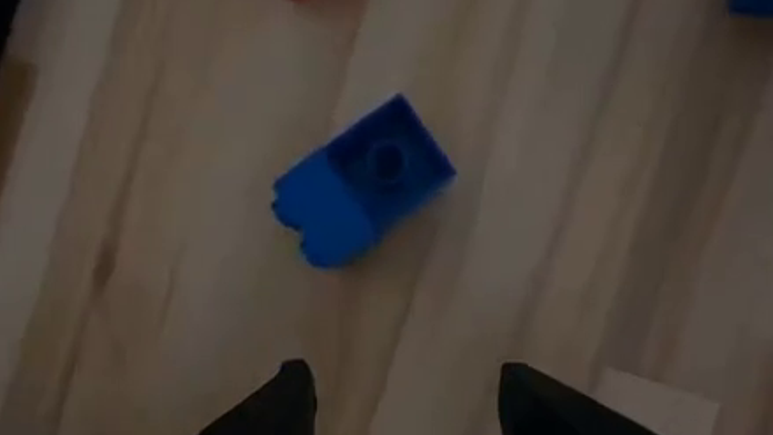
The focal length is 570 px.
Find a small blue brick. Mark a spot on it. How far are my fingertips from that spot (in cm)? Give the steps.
Where the fingertips would meet: pixel (415, 393), depth: about 11.0 cm
Small blue brick: pixel (363, 180), depth: about 18.1 cm
Ahead = object depth - fingertip depth = 18.1 - 11.0 = 7.1 cm
Right of the fingertips: about -1.0 cm
Down from the fingertips: about -5.5 cm
Distance = sqrt(ahead^2 + right^2 + down^2) = sqrt(7.1^2 + (-1.0)^2 + (-5.5)^2) = 9.0 cm
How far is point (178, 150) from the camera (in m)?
0.21
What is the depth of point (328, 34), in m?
0.21
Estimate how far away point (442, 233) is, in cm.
20.4
